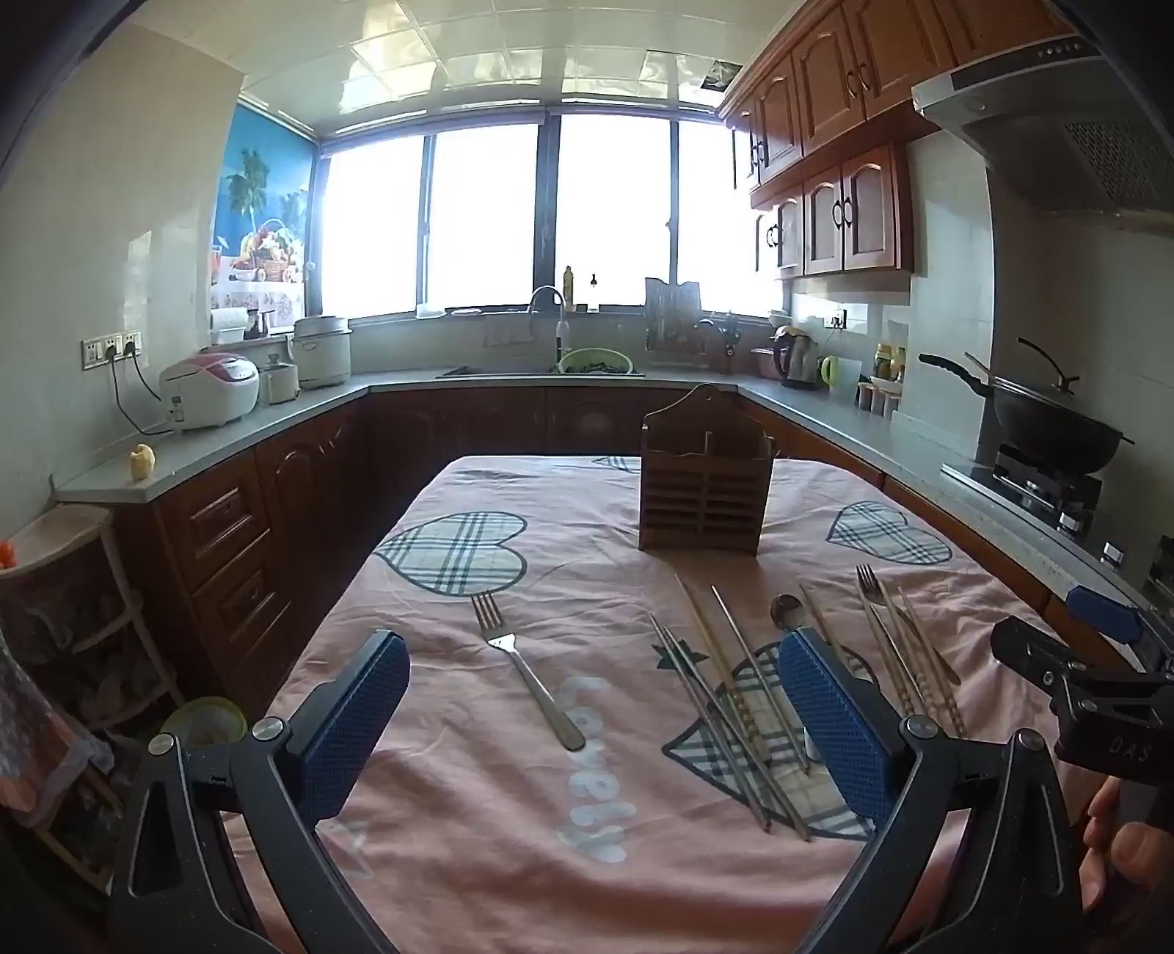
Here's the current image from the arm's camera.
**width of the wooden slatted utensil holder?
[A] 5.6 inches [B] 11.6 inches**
[A] 5.6 inches

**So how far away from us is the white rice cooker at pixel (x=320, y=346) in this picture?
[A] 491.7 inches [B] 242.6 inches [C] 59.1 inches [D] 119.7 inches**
[C] 59.1 inches

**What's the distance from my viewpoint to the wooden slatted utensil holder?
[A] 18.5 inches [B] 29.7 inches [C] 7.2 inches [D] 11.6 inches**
[A] 18.5 inches

